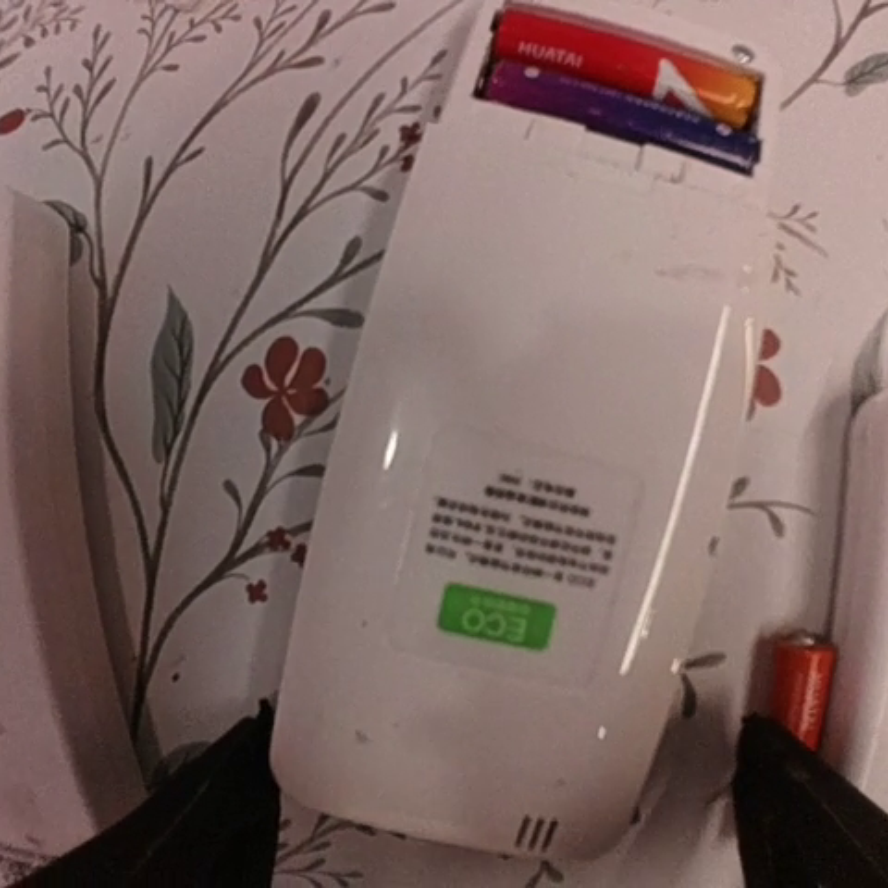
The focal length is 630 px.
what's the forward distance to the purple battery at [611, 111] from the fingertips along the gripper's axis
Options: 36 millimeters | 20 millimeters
36 millimeters
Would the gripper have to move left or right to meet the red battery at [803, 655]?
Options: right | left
right
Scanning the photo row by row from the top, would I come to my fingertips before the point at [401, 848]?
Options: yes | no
yes
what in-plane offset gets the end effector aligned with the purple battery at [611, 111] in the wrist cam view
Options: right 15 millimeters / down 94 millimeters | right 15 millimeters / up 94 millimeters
right 15 millimeters / up 94 millimeters
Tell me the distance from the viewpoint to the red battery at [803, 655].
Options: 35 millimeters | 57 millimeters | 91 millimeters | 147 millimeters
91 millimeters
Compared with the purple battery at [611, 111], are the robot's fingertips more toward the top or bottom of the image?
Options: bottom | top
bottom
